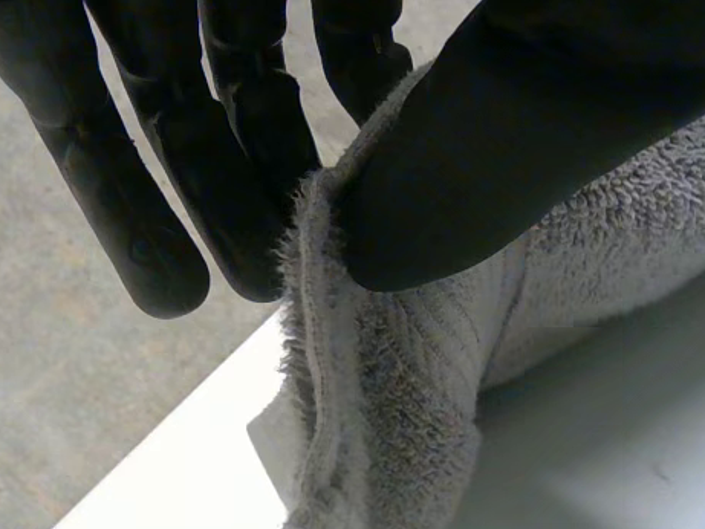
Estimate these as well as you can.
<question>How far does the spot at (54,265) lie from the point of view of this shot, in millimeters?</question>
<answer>596 mm.</answer>
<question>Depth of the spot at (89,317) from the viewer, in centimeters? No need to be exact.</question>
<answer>61 cm.</answer>
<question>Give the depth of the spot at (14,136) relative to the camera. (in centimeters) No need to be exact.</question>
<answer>58 cm.</answer>
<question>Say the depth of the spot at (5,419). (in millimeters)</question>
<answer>586 mm.</answer>
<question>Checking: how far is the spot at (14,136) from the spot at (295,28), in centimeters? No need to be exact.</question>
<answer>31 cm.</answer>
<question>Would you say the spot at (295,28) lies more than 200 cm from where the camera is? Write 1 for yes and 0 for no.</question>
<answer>0</answer>
